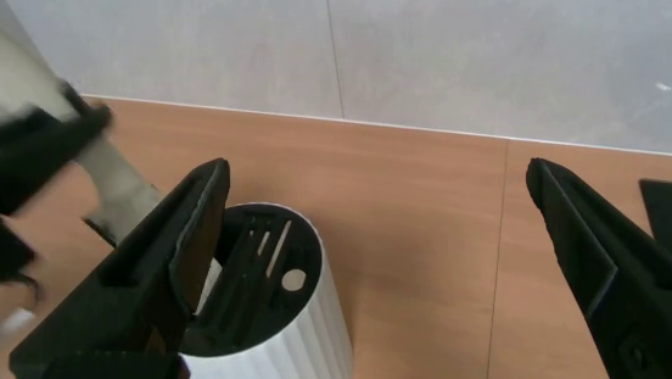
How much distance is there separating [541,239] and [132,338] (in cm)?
56.6

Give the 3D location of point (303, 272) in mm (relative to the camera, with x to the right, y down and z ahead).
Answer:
(-26, 65, 317)

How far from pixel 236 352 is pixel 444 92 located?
55.5 centimetres

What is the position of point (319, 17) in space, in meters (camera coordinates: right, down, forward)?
(-0.028, -0.293, 0.668)

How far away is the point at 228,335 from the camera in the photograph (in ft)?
0.931

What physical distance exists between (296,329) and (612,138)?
0.622 metres

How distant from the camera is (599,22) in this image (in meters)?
0.525

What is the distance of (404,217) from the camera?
23.79 inches

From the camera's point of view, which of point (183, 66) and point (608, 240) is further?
point (183, 66)

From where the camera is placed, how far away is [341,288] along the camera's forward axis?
0.530m

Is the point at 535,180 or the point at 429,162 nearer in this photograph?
the point at 535,180

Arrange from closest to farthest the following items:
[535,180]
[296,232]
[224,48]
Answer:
[535,180] < [296,232] < [224,48]

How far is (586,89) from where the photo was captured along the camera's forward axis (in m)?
0.593

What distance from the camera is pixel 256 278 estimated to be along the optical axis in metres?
0.319

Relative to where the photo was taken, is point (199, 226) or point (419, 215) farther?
point (419, 215)

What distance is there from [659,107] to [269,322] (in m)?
0.646

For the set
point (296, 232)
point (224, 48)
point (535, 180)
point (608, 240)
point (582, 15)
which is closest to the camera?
point (608, 240)

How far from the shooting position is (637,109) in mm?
586

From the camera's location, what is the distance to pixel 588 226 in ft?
0.297

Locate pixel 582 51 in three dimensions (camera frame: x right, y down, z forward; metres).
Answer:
(0.361, -0.202, 0.558)

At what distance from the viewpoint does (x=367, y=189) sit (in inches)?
26.07

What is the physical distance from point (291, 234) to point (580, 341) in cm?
34.4

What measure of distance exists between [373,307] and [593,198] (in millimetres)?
433
